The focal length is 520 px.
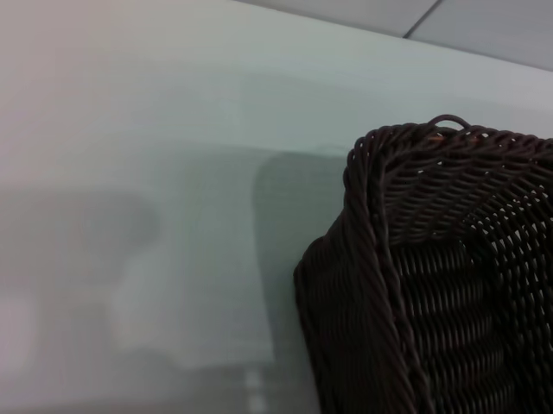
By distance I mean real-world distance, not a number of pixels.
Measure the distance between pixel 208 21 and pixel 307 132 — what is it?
0.370ft

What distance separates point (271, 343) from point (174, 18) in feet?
0.797

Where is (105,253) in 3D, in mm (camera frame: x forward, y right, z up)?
(300, -94, -25)

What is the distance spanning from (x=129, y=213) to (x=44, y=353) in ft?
0.294

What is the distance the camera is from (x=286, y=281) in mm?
337

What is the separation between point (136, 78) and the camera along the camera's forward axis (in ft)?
1.166

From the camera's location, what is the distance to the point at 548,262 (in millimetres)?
373

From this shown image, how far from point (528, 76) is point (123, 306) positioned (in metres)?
0.464

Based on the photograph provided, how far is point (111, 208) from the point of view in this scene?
0.312 m

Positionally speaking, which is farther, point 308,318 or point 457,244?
point 457,244

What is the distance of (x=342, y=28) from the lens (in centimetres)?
45.9

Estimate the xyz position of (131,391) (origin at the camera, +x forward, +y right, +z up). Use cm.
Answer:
(27.6, -7.2, -9.5)

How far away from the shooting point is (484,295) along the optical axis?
389 mm

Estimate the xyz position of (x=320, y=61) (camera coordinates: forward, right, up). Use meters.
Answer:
(0.432, 0.040, 0.121)

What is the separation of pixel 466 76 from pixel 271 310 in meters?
0.316

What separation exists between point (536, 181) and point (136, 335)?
0.914ft

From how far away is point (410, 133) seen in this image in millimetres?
278

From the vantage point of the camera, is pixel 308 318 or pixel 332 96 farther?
pixel 332 96

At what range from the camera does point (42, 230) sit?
29.2cm

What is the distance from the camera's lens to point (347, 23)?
1.507 feet

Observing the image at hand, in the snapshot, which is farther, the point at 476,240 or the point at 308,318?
the point at 476,240
